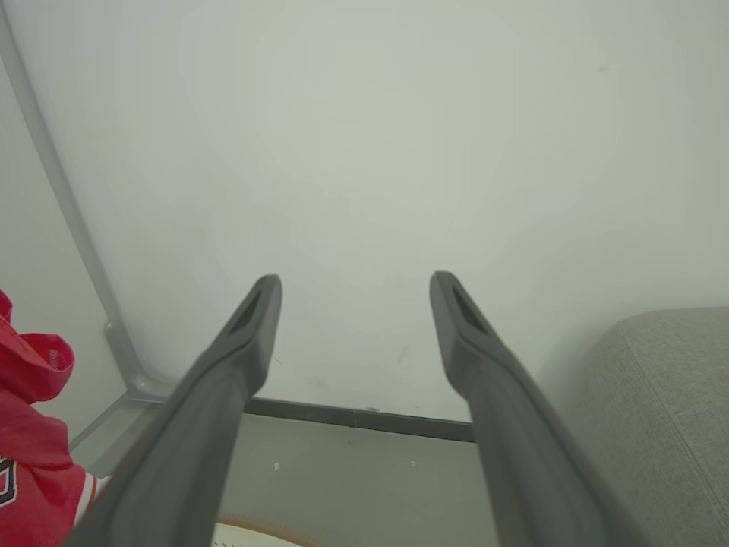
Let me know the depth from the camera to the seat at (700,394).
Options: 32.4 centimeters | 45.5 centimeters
32.4 centimeters
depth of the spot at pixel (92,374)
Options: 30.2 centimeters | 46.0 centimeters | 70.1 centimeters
70.1 centimeters
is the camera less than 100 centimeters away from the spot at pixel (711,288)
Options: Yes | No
Yes
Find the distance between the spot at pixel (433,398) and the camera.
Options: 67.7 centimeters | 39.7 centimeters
67.7 centimeters
